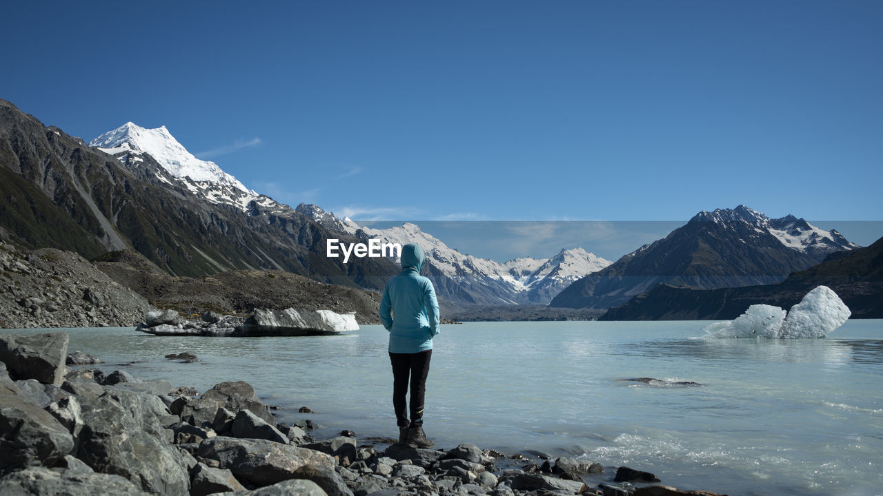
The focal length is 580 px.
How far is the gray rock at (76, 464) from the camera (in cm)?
534.8
